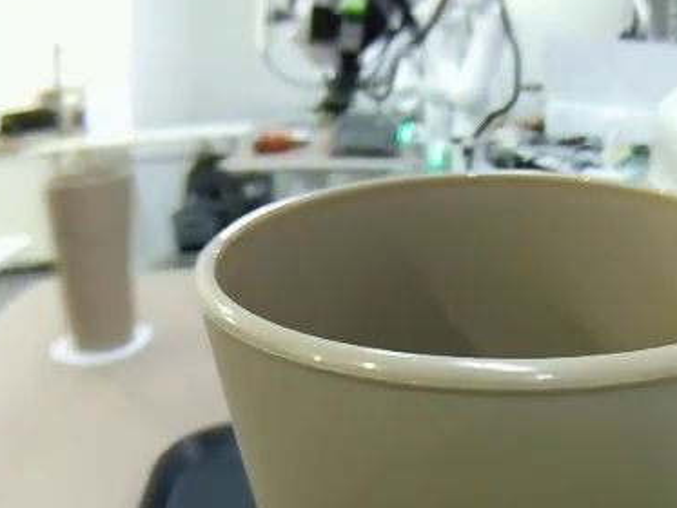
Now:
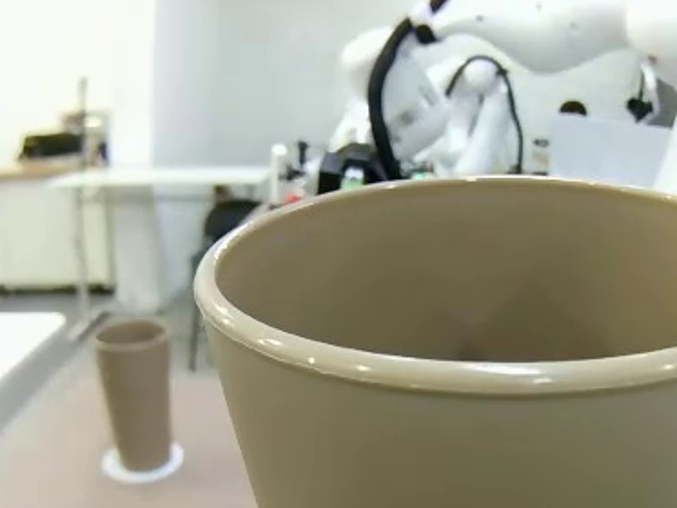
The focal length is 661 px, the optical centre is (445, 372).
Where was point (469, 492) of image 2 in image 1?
on the gripper
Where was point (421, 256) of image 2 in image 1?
moved
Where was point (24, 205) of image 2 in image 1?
[1, 181]
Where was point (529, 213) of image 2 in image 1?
moved
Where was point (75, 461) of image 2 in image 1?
[21, 352]
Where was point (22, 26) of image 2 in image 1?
out of view
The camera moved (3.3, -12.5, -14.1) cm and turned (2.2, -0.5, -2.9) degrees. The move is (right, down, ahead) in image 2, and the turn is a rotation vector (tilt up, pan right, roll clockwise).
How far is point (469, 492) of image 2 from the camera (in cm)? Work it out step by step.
Match in image 1: it moves with the camera, so can't triangulate
Depth ~ 6.2 cm
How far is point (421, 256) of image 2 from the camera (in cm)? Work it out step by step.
Match in image 1: it moved, so can't triangulate
Depth ~ 11.8 cm
